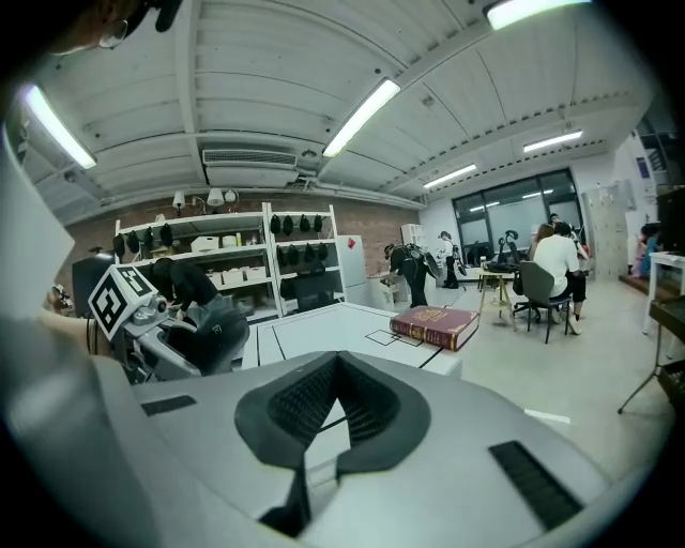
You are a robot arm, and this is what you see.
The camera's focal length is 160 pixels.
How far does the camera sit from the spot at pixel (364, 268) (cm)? 274.8 centimeters.
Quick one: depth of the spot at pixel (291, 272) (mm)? 2119 millimeters.
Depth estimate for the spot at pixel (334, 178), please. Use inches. 126.0 inches.
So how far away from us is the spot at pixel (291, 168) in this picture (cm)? 219.2 centimeters.
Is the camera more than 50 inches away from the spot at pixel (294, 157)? Yes.
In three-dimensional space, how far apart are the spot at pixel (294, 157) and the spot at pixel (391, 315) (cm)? 247.6 centimeters.
